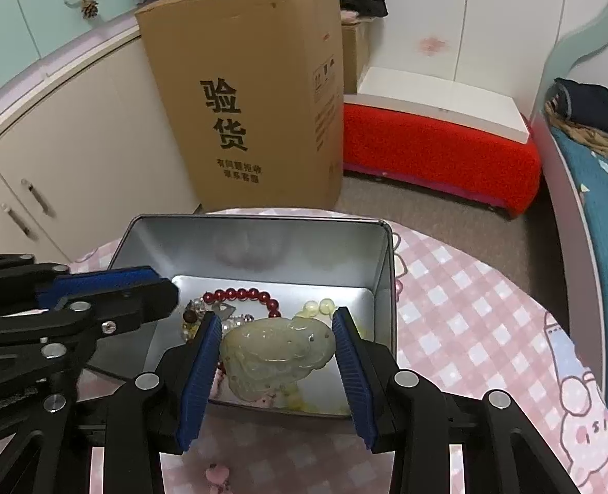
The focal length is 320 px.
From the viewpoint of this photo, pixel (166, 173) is 37.3 inches away.
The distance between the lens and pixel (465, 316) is 7.5 inches.
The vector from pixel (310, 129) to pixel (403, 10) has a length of 29.9 inches.
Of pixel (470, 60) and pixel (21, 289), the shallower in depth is pixel (21, 289).
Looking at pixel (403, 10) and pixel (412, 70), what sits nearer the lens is pixel (403, 10).
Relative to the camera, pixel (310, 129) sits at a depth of 29.9 inches.
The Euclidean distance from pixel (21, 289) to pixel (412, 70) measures 56.3 inches.
